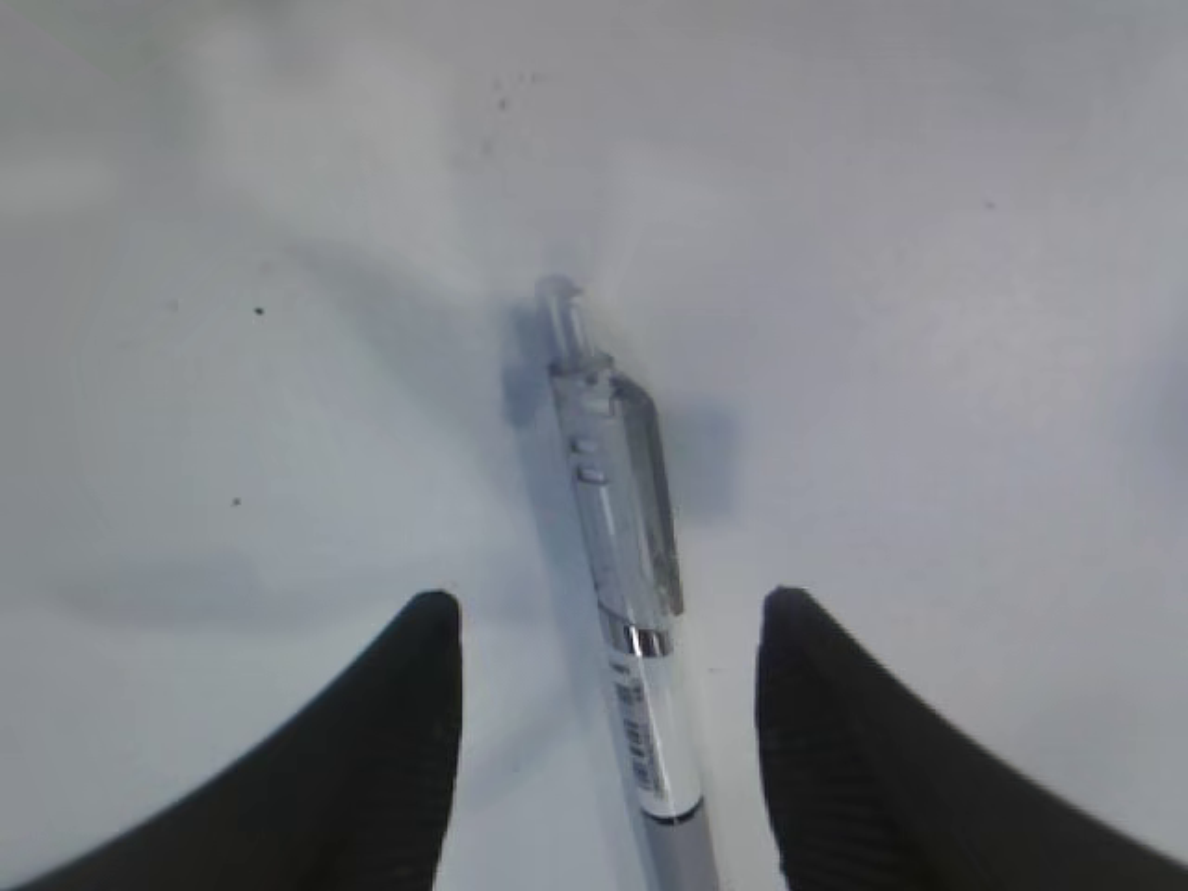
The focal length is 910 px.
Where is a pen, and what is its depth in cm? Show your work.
Pixel: (607, 418)
Edges: (595, 591), (677, 575)
Size in pixels = √((677 - 595)² + (591 - 575)²) = 84 px
True size ≈ 1.4 cm
Depth = focal length · true size / size in pixels = 910 · 1.4 / 84 = 15.2 cm
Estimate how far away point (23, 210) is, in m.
0.142
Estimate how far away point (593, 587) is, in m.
0.159
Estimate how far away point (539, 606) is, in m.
0.161
